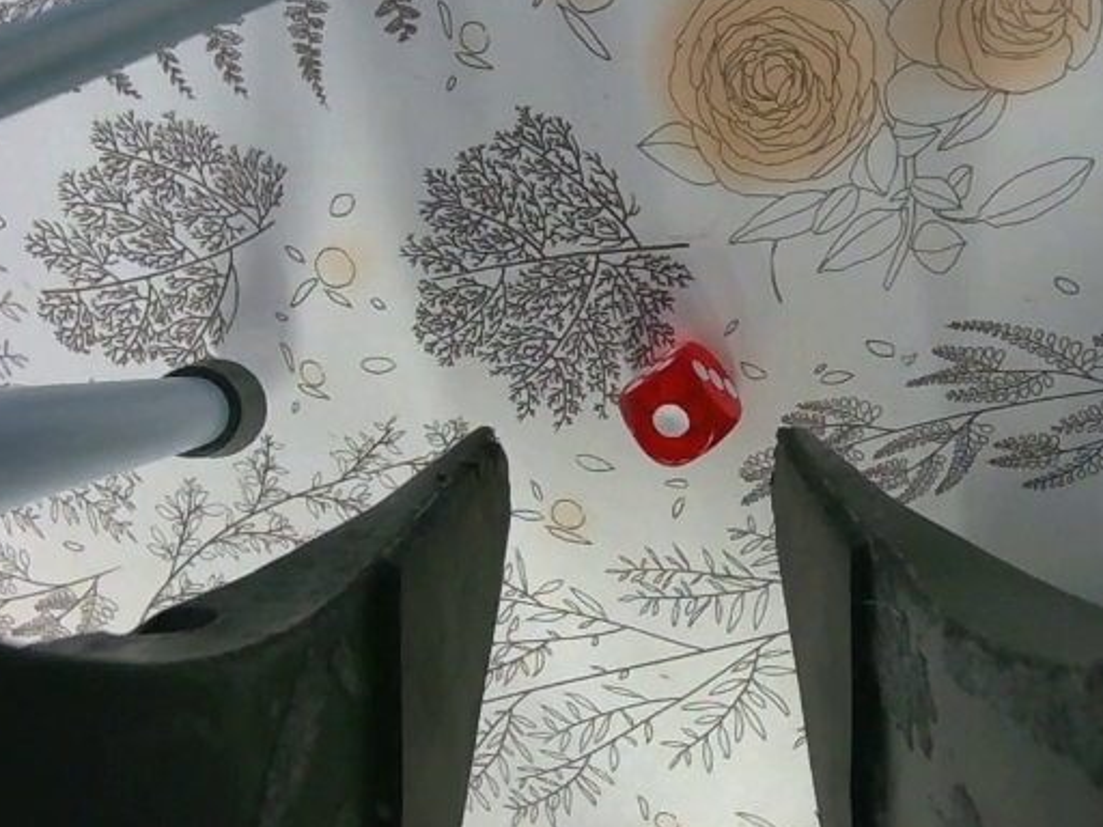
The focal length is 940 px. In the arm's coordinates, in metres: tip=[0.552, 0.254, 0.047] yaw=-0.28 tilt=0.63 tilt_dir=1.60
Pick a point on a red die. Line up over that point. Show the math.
Red die: pixel (679, 401)
Where the gripper would land: (670, 394)
Gap right in the picture ≈ 0.002 m
Gap up in the picture ≈ -0.002 m
Picture right, in the arm's axes = (cos(yaw), sin(yaw)) = (cos(-0.28), sin(-0.28)) = (0.961, -0.276)
Picture up, in the arm's axes = (-sin(yaw), cos(yaw)) = (0.276, 0.961)
Move = gap right * picture right + gap up * picture up = 0.002 * (0.961, -0.276) + (-0.002) * (0.276, 0.961) = (0.001, -0.002) m
Target = tip + move = (0.552, 0.254) + (0.001, -0.002) = (0.553, 0.252) m
Distance to move = sqrt(0.001^2 + (-0.002)^2) = 0.002 m
Lined up already (within 0.02 m)? 0.002 < 0.02, so yes
